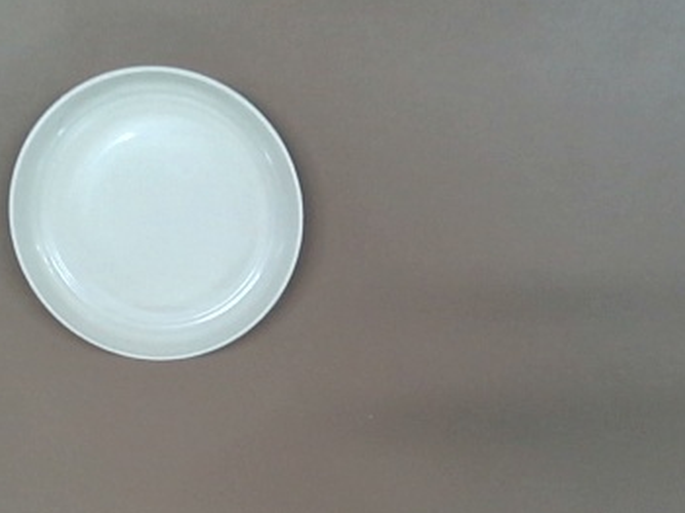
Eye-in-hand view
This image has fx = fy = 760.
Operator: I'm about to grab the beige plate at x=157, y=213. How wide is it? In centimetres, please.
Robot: Approx. 20 centimetres
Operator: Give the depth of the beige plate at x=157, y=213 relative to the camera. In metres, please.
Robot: Approx. 0.53 metres
